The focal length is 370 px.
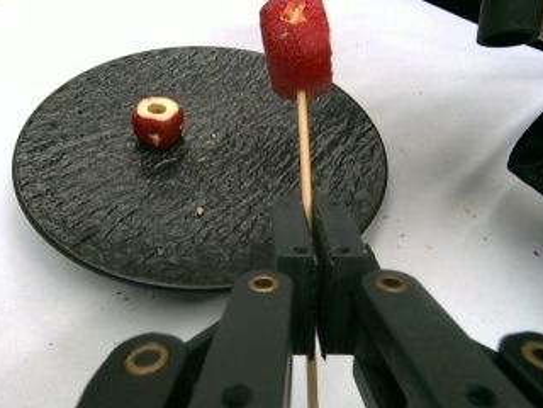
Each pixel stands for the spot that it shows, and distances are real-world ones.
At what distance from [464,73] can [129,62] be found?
0.301 meters

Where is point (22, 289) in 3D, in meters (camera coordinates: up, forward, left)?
(-0.039, 0.165, 0.113)

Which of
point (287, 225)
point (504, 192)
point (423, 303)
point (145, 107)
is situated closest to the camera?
point (423, 303)

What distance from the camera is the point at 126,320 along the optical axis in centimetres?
16.1

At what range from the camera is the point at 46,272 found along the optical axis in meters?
0.172

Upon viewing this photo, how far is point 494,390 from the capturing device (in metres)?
0.047

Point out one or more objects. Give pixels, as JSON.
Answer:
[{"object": "skewer", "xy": [302, 148]}]

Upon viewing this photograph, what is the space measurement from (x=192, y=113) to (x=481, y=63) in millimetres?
301

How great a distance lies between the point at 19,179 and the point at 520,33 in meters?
0.241

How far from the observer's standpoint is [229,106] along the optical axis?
0.258 meters

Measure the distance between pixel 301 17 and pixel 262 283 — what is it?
6.9 cm

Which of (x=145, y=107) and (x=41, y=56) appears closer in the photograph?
(x=145, y=107)

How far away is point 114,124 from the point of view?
227mm

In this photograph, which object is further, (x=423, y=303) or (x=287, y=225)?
(x=287, y=225)

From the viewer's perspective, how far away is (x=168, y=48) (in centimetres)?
27.6

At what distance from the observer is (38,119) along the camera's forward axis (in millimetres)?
208

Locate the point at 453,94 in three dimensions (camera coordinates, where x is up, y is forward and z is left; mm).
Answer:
(97, 325, -161)

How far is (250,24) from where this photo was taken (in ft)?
1.230
